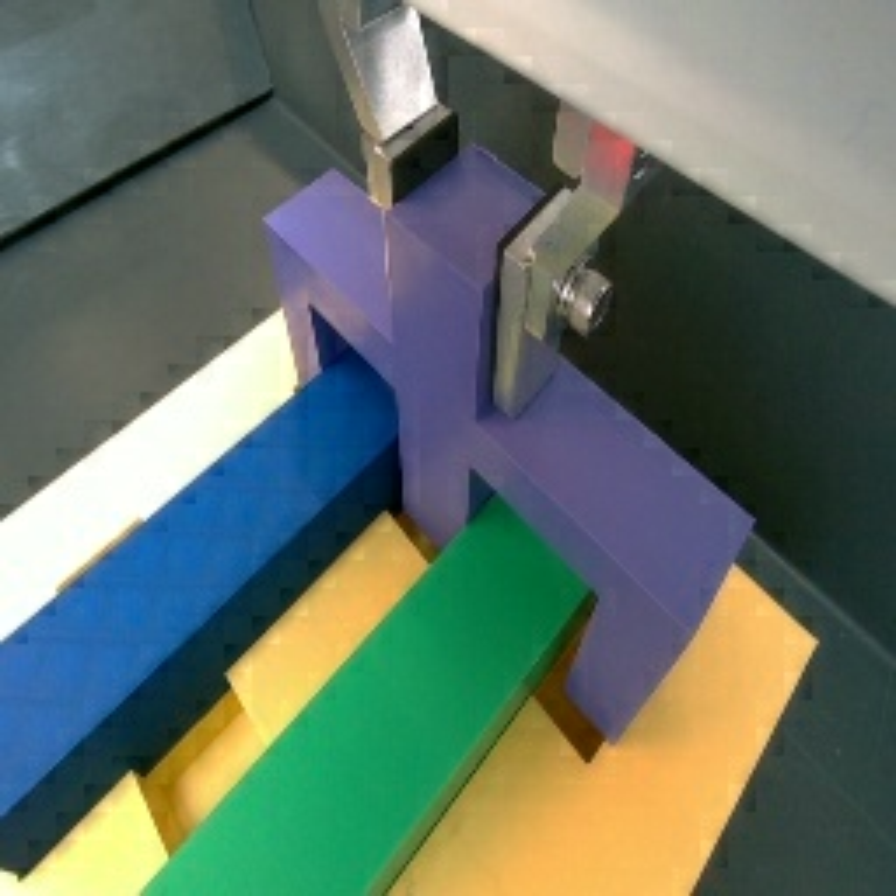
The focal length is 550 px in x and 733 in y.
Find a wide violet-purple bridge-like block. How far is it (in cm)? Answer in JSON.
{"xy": [411, 285], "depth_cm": 13.5}
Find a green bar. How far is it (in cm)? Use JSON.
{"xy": [351, 792], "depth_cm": 13.8}
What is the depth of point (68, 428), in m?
0.294
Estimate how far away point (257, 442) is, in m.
0.188
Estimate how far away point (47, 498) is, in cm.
21.0
